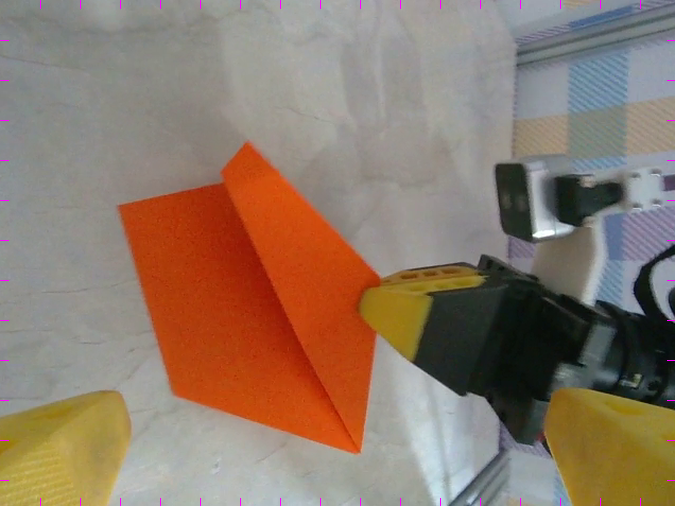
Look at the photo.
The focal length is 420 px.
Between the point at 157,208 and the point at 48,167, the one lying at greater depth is the point at 157,208.
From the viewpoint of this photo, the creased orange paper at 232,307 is 21.4cm away.
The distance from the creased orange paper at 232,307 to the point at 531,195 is 16.0cm.
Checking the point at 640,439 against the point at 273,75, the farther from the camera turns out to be the point at 273,75.
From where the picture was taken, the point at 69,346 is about 16.9cm away.
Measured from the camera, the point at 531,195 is 20.6cm away.
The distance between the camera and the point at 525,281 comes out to 20.6cm.
